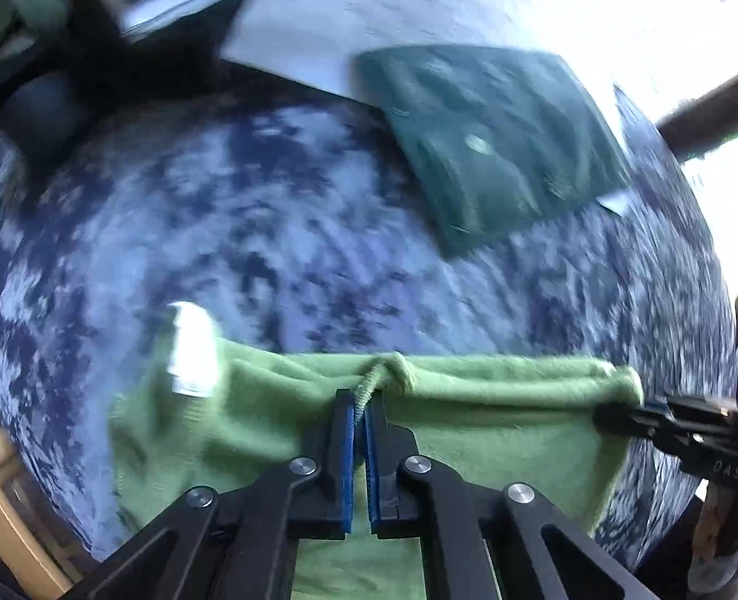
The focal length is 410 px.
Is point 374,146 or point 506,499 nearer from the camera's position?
point 506,499

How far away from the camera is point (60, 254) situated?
0.17 m

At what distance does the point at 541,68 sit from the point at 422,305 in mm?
179

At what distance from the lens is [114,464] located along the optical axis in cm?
15.6

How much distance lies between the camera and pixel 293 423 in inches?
5.36

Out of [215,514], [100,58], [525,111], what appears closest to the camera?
[215,514]

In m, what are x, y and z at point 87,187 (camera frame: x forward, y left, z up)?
(0.169, 0.168, 0.070)

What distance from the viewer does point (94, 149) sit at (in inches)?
6.66

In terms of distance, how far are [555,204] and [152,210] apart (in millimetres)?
227

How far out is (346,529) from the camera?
0.204 feet

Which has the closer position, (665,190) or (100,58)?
(100,58)

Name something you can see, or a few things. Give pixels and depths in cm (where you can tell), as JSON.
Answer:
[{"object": "blue-and-white mottled table cover", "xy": [257, 224], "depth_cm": 18.1}, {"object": "white label", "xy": [192, 355]}, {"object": "light green terry cloth", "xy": [474, 420], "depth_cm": 15.6}]

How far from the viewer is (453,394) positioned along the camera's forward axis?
0.493 ft

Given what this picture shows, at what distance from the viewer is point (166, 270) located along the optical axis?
17.4cm

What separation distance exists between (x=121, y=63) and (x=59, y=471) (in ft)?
0.79

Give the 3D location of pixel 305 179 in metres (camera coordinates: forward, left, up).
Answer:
(0.185, 0.033, 0.063)

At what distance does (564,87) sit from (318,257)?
0.20 metres

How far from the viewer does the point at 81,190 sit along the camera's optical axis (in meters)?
0.17
